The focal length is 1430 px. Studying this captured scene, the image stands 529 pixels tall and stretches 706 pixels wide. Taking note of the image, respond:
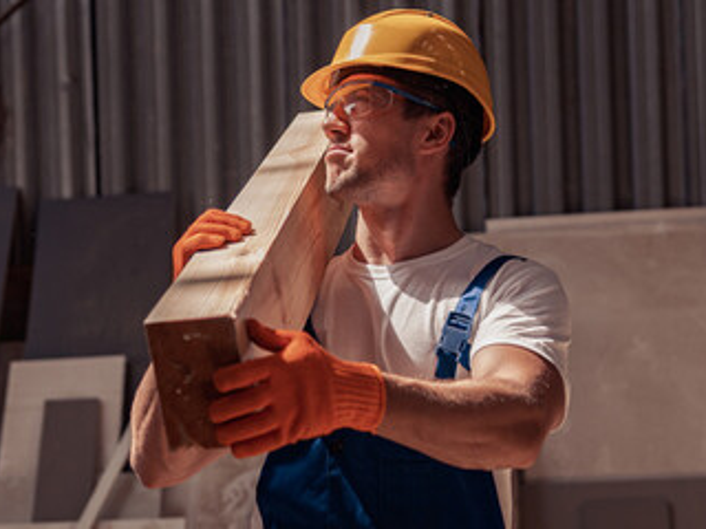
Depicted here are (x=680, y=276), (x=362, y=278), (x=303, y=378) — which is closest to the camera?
(x=303, y=378)

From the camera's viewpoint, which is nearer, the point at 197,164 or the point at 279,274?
the point at 279,274

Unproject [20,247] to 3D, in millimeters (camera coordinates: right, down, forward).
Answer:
(-1385, -69, 5924)

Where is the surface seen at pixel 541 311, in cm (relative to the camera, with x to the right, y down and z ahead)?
(27, 7, 206)

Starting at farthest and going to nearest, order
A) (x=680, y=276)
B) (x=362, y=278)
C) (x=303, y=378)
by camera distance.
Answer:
(x=680, y=276) > (x=362, y=278) > (x=303, y=378)

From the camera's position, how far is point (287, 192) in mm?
2207

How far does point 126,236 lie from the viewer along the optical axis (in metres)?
5.70

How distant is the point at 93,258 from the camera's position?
567 cm

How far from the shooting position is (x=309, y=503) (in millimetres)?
2091

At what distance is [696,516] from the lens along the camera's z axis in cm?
528

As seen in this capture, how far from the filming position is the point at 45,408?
5.42 meters

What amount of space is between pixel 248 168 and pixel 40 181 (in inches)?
35.0

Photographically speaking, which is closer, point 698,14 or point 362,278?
point 362,278

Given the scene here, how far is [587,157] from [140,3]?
6.39ft

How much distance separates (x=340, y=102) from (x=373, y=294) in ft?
1.00

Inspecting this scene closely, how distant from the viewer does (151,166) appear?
5.87 meters

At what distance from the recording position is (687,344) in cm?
544

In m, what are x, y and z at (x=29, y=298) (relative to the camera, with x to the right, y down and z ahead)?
(-1.34, 0.14, 5.88)

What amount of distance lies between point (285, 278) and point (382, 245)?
329 mm

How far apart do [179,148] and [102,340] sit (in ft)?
2.93

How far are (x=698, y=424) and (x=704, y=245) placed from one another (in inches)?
26.7

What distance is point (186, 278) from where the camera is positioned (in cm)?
182

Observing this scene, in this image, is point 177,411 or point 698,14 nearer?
point 177,411
